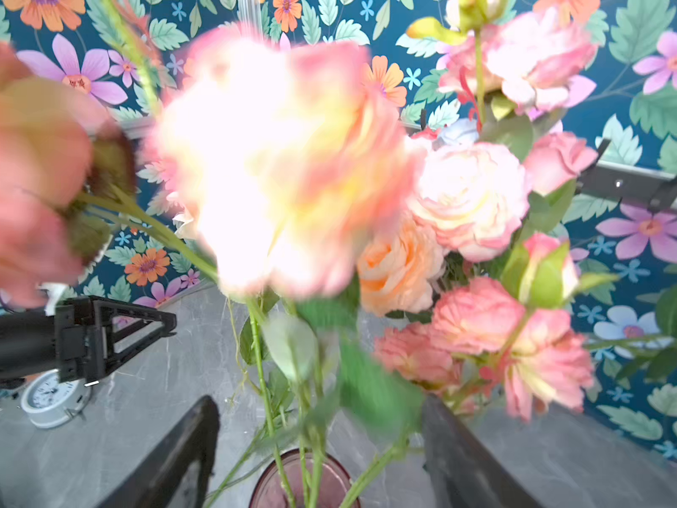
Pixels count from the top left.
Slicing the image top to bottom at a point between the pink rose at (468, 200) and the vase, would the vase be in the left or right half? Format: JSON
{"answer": "left"}
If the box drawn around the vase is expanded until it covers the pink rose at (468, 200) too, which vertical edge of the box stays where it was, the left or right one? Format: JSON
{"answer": "left"}
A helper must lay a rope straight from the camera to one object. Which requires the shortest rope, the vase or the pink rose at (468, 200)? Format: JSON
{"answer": "the pink rose"}
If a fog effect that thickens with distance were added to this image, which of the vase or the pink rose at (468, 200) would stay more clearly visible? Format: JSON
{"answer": "the pink rose"}
